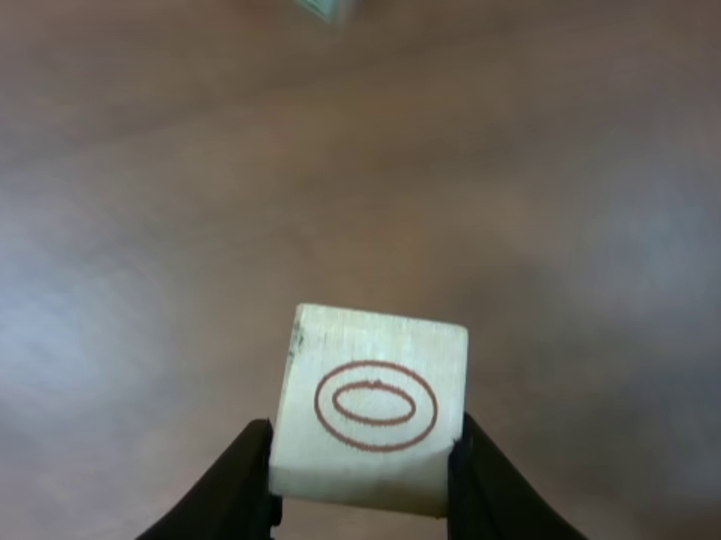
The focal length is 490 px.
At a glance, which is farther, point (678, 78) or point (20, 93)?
point (678, 78)

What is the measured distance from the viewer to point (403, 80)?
8.07 inches

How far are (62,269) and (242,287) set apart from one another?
2.79 inches

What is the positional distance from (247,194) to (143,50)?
2.85 inches

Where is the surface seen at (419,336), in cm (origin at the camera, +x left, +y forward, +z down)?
(-1.2, 9.5, 1.3)

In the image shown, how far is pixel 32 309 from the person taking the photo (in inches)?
7.50

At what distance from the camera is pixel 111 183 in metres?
0.195

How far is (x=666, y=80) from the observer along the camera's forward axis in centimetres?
21.4

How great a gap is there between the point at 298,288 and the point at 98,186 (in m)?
0.089

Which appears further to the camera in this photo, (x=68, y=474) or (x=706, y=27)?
(x=706, y=27)

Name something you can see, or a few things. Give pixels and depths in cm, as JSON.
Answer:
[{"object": "table", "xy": [603, 225], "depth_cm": 20.9}]

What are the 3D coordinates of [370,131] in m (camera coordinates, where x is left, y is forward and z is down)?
(-0.004, 0.203, -0.058)

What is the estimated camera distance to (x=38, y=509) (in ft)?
0.619

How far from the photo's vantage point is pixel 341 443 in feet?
0.294

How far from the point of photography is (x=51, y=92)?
7.64 inches

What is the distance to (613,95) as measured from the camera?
0.694 feet

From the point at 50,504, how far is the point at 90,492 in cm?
1.6
